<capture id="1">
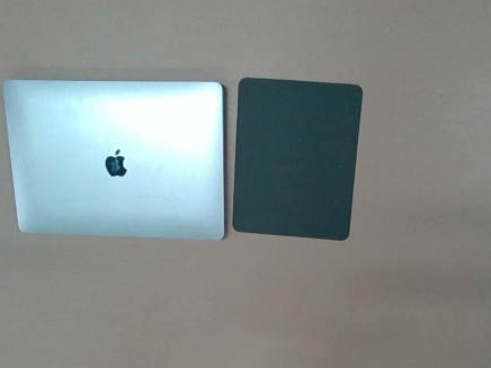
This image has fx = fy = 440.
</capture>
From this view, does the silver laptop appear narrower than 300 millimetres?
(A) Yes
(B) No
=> A
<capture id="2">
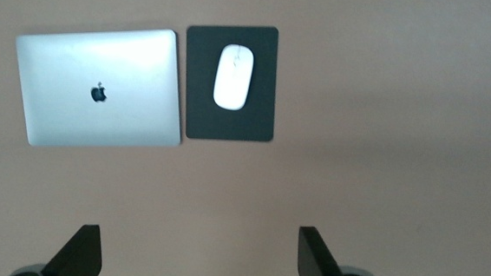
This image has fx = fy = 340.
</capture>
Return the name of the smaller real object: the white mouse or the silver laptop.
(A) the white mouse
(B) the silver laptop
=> A
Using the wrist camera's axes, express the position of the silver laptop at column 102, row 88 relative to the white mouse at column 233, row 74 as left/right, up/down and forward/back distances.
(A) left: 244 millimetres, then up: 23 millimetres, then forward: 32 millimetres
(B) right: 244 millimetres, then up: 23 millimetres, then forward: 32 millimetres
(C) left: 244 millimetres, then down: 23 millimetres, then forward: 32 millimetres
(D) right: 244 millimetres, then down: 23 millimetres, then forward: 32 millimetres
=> C
